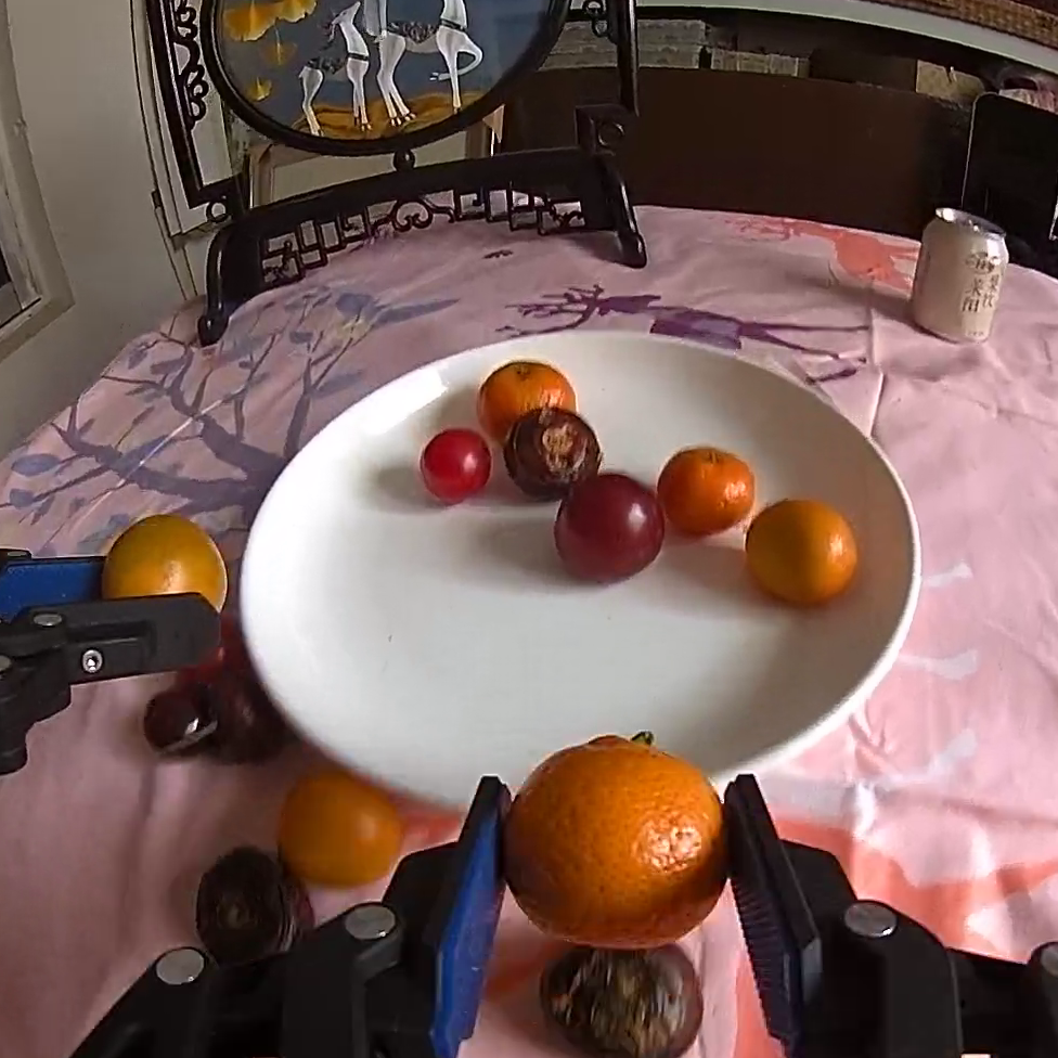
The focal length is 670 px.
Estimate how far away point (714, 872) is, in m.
0.106
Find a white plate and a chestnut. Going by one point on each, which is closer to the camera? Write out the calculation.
White plate: pixel (417, 635), depth ≈ 23.3 cm
Chestnut: pixel (551, 444), depth ≈ 26.2 cm
Comparison: 23.3 < 26.2
Closer to the camera: white plate
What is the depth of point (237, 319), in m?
0.479
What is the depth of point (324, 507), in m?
0.262
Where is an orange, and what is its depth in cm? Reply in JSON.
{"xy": [617, 855], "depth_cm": 10.0}
